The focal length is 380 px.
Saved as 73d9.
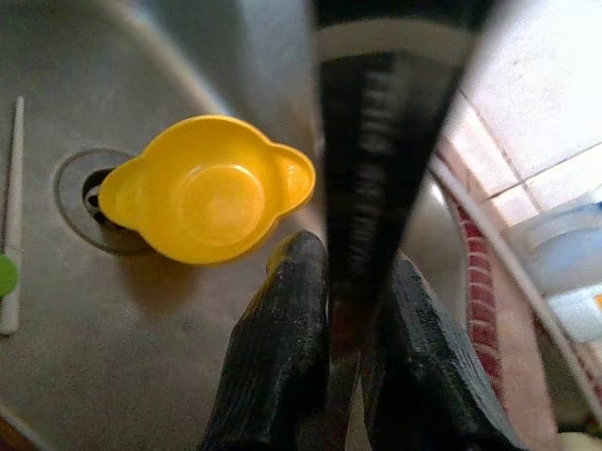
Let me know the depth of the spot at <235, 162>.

About 26.1 cm.

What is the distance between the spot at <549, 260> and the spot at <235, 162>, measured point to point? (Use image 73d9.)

About 27.1 cm.

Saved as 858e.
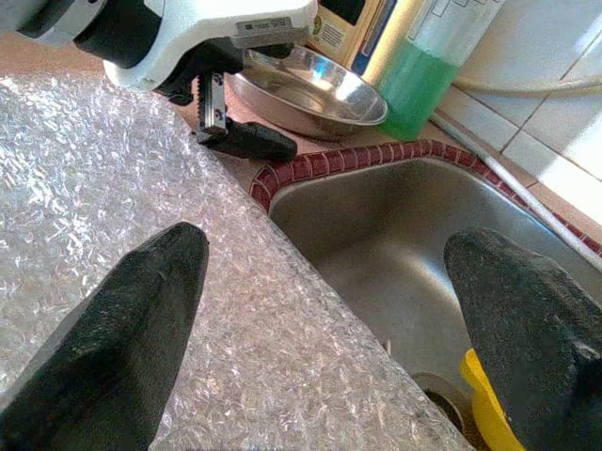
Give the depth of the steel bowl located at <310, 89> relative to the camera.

About 38.4 cm.

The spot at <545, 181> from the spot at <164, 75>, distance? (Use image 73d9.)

About 39.0 cm.

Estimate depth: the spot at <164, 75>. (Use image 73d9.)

About 33.8 cm.

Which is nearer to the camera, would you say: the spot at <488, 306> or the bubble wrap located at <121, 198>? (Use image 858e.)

The spot at <488, 306>.

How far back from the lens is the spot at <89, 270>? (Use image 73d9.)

About 24.4 cm.

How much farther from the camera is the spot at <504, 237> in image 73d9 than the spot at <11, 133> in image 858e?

16.8 cm.

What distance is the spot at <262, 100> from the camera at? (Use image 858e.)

About 28.4 cm.

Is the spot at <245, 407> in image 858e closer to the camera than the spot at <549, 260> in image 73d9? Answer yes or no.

Yes.

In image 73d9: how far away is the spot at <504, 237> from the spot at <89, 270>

About 33.3 cm.

